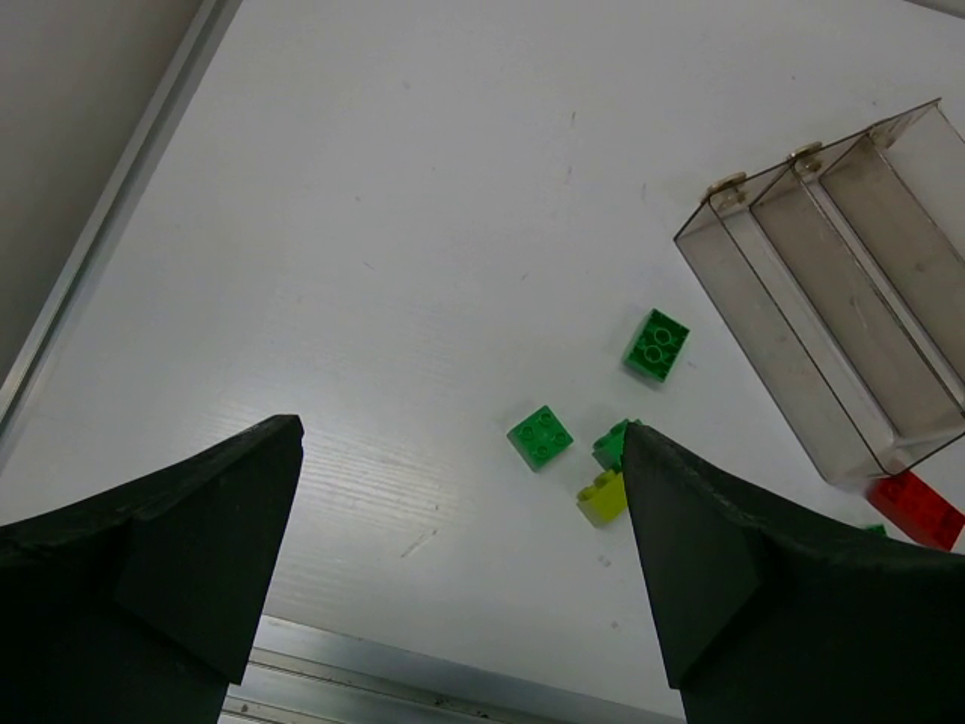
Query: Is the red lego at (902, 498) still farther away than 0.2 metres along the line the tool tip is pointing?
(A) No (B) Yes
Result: A
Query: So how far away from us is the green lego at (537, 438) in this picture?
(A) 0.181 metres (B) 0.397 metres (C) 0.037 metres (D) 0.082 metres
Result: B
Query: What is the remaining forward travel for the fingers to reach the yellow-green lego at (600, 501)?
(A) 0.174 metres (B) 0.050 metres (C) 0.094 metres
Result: C
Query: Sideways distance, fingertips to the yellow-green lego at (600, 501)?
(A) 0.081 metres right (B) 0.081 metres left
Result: A
